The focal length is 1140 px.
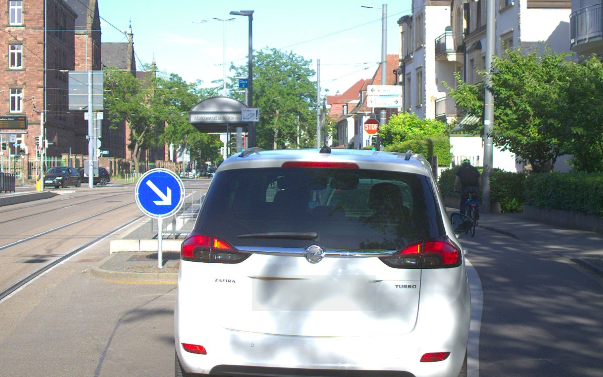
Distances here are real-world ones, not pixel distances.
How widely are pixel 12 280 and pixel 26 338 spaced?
536 centimetres

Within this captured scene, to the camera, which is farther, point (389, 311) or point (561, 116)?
point (561, 116)

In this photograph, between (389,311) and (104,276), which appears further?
(104,276)

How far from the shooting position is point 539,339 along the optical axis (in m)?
10.5

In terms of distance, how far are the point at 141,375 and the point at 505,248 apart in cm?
1466

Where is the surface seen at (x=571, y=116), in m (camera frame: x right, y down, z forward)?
(7.13, -1.88, 30.03)

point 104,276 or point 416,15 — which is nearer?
point 104,276

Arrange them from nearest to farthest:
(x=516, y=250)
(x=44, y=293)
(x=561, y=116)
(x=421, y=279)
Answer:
(x=421, y=279) < (x=44, y=293) < (x=516, y=250) < (x=561, y=116)

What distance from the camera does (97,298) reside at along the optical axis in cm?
1296

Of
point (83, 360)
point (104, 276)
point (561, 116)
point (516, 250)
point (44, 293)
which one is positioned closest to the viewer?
point (83, 360)

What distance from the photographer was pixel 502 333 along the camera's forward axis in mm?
11040

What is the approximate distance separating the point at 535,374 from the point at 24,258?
1158 cm

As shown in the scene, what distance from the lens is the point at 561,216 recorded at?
28.4m

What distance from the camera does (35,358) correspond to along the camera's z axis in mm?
9021

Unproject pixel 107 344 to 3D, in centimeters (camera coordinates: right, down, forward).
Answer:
(-165, 131, 967)

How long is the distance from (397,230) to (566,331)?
204 inches

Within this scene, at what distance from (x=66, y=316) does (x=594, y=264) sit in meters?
9.44

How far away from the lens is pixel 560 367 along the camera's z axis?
9.08 meters

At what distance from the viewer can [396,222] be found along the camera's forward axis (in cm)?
643

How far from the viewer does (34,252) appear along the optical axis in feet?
64.3

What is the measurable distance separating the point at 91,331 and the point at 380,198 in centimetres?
496

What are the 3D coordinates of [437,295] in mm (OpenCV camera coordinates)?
(768, 602, 6408)

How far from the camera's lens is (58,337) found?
33.1 feet
